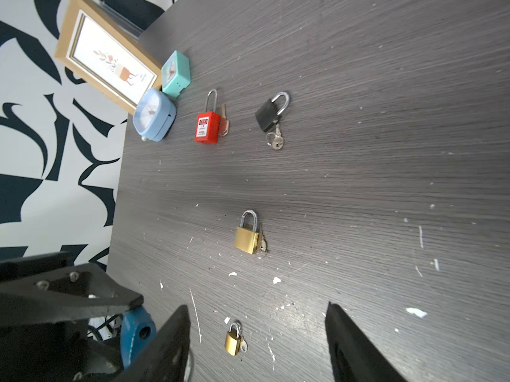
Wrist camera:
(1) In a 180-degree rotated copy of this photo, is the gripper to the left of the red padlock at pixel column 207, row 125?
[A] no
[B] yes
Solution: [B] yes
(2) If you slide a sheet of paper down over the printed photo from its top edge, which of the red padlock at pixel column 207, row 125 or the brass padlock at pixel column 246, row 239 gets hidden first?
[A] the brass padlock
[B] the red padlock
Solution: [B] the red padlock
(3) Is 'go right' good advice for getting the gripper to the red padlock at pixel column 207, row 125, judging by the camera view?
[A] yes
[B] no
Solution: [B] no
(4) If you slide a sheet of paper up over the printed photo from its bottom edge, which of the brass padlock at pixel column 246, row 239 or the black padlock at pixel column 267, row 114 gets hidden first?
[A] the black padlock
[B] the brass padlock
Solution: [B] the brass padlock
